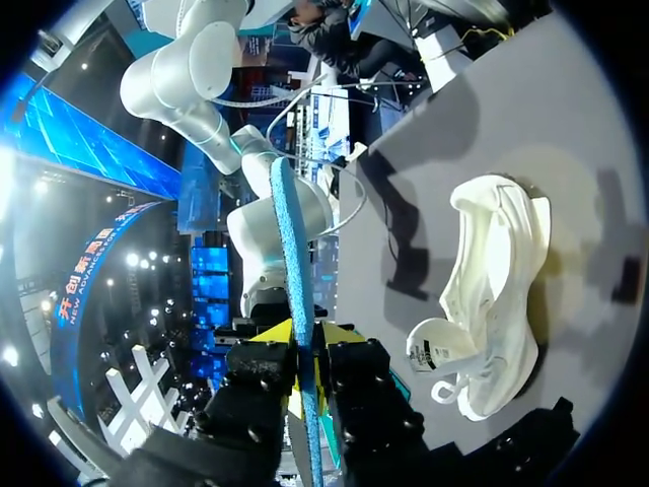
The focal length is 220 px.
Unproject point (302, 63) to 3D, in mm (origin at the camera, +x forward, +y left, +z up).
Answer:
(3549, 323, 4007)

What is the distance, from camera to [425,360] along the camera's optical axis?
0.141 m

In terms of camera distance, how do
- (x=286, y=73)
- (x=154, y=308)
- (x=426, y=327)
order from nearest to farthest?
(x=426, y=327)
(x=286, y=73)
(x=154, y=308)

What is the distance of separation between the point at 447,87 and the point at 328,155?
7.112 ft

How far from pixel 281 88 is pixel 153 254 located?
4928 millimetres

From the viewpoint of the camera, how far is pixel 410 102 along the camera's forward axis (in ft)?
4.658

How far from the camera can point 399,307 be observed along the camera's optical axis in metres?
0.451

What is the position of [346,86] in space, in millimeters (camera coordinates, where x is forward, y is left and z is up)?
(1285, -218, 1165)

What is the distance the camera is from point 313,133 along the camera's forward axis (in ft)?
7.429

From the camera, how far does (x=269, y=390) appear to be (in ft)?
0.208

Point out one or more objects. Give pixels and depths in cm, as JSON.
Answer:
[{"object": "tongue label", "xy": [426, 349], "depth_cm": 15.2}]

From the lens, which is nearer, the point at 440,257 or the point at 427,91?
the point at 440,257

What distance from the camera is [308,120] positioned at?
2251mm

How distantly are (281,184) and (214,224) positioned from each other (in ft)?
8.222

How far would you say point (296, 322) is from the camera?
0.299ft

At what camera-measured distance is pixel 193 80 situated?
18.9 cm

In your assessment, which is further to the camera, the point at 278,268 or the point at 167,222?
the point at 167,222

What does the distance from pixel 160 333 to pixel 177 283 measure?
1.587m
